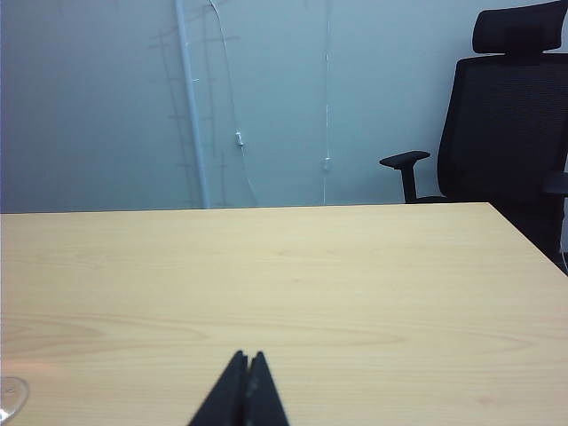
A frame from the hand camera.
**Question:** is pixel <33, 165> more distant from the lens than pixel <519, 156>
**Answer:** yes

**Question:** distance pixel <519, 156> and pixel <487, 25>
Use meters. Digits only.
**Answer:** 0.47

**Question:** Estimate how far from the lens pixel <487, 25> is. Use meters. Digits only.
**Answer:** 1.39

